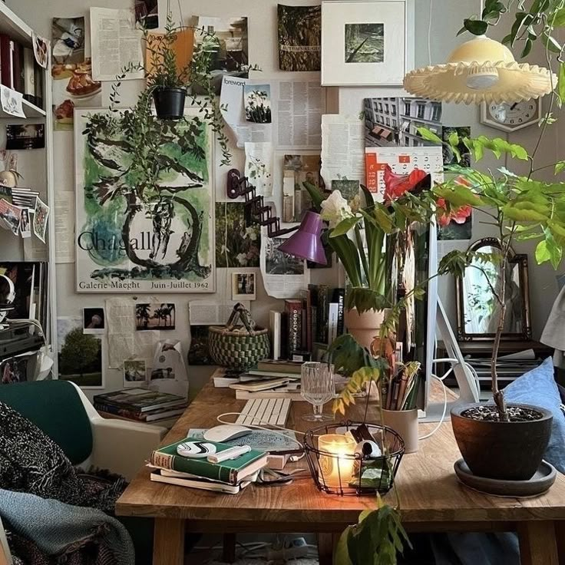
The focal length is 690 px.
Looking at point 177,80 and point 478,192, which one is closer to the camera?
point 478,192

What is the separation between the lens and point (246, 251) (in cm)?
273

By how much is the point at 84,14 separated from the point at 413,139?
1.38 metres

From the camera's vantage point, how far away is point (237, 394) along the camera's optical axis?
2.08 metres

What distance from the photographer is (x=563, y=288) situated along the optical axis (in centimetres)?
237

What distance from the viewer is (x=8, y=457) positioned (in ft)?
5.70

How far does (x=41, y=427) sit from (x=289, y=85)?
1.56 metres

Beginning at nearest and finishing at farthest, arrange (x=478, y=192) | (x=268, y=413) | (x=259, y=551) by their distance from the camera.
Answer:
(x=478, y=192)
(x=268, y=413)
(x=259, y=551)

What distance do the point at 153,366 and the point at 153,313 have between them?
0.69 feet

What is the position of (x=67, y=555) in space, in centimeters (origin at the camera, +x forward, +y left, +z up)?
(147, 46, -58)

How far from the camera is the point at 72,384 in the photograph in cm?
215

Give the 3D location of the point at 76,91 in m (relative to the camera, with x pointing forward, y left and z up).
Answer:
(2.72, 0.81, 0.75)

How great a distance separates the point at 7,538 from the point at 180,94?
5.39 ft

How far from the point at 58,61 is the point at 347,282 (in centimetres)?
143

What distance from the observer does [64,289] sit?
108 inches

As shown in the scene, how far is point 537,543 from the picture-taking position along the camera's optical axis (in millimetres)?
1196

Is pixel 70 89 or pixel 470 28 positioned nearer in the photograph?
pixel 470 28

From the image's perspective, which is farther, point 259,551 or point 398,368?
point 259,551

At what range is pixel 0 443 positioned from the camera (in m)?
1.75

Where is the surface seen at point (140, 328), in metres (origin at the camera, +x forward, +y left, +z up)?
(2.75, 0.57, -0.18)

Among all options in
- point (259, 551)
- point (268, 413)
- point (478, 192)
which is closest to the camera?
point (478, 192)

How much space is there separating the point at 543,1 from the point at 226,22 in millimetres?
1658

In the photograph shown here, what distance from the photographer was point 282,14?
2.68 m
